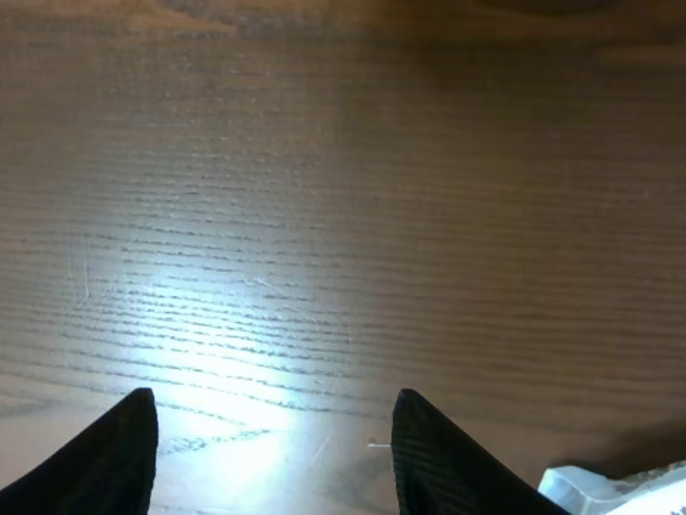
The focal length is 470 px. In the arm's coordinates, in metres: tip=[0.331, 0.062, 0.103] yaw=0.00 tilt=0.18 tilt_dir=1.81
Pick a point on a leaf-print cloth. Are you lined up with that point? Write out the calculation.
Leaf-print cloth: at (683, 488)
Spot straight below the gripper: (287, 270)
Offset right in the image ≈ 0.176 m
Offset up in the image ≈ -0.091 m
Image right, in the arm's axes = (cos(yaw), sin(yaw)) = (cos(0.00), sin(0.00)) = (1.000, 0.000)
Image up, in the arm's axes = (-sin(yaw), cos(yaw)) = (0.000, 1.000)
Move = offset right * image right + offset up * image up = 0.176 * (1.000, 0.000) + (-0.091) * (0.000, 1.000) = (0.176, -0.091) m
Target = tip + move = (0.331, 0.062) + (0.176, -0.091) = (0.507, -0.029) m
Length of the move = sqrt(0.176^2 + (-0.091)^2) = 0.198 m
Lined up (within 0.02 m)? 0.198 >= 0.02, so no
